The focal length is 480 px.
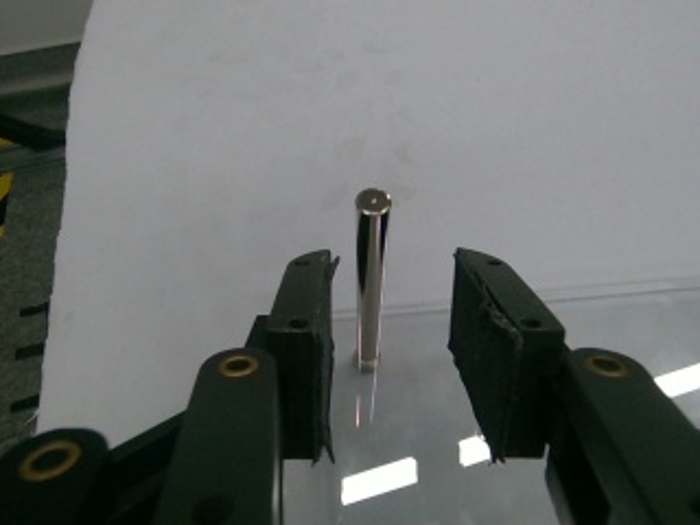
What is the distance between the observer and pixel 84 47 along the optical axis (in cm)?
23.2

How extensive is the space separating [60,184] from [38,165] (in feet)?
0.32

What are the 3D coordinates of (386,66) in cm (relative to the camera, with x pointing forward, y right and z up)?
(21.9, 1.7, 9.0)

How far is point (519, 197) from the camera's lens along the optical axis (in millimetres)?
174

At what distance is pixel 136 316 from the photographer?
0.491ft

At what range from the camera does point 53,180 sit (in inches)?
41.77

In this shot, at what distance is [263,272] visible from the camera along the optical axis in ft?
0.52

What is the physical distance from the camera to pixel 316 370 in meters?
0.08

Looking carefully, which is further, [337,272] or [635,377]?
[337,272]

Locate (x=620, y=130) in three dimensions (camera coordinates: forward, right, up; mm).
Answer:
(193, 110, 54)

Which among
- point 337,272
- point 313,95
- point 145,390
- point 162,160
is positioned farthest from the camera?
point 313,95

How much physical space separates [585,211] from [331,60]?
13.1cm

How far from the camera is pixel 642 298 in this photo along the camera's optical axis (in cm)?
15.0

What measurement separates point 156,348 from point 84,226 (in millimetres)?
61

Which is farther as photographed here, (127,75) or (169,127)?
(127,75)

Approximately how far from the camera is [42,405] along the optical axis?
13.4 cm

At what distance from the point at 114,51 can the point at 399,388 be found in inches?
8.37

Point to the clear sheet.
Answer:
(646, 337)
